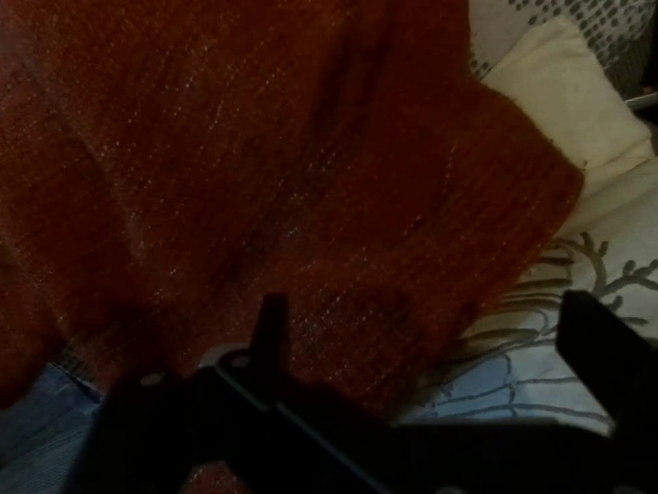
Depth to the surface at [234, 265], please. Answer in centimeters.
29.2 centimeters.
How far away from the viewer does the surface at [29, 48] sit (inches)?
10.2 inches.
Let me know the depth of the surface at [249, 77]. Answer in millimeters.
243 millimeters.
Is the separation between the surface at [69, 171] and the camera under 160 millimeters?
No.
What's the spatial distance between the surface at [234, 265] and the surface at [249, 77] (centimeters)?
10.6 centimeters.
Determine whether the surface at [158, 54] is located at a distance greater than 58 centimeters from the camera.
No.
